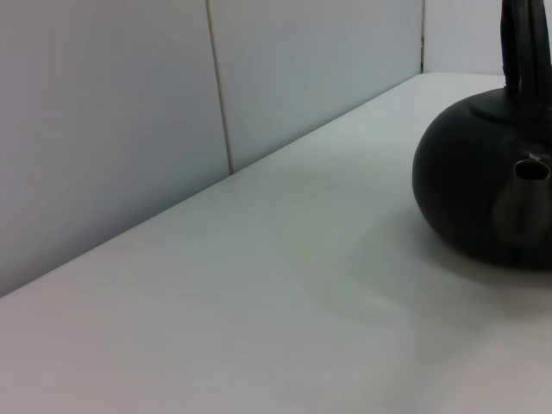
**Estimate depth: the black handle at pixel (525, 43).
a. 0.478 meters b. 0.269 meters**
b

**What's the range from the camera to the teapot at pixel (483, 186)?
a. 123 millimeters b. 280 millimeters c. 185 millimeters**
b

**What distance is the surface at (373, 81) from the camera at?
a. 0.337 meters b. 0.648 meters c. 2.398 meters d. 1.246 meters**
b

